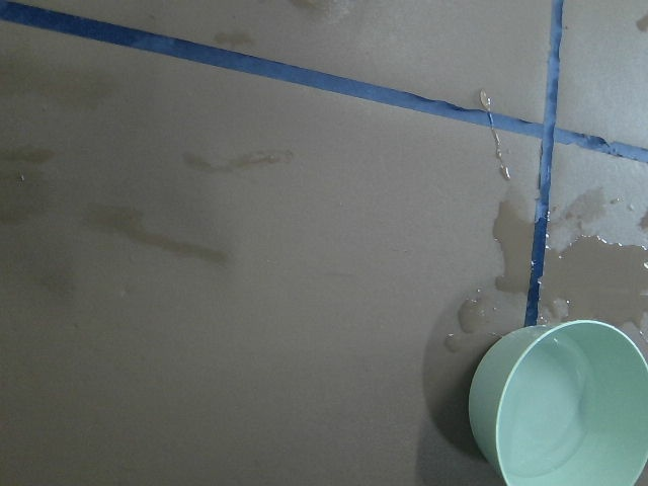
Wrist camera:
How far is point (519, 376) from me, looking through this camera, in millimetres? 309 millimetres
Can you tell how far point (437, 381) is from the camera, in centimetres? 29.9 centimetres
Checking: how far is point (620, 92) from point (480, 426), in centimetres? 26.0 centimetres
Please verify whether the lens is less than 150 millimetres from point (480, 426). Nope
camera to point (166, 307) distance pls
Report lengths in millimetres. 252 millimetres
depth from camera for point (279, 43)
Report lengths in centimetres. 27.0 centimetres
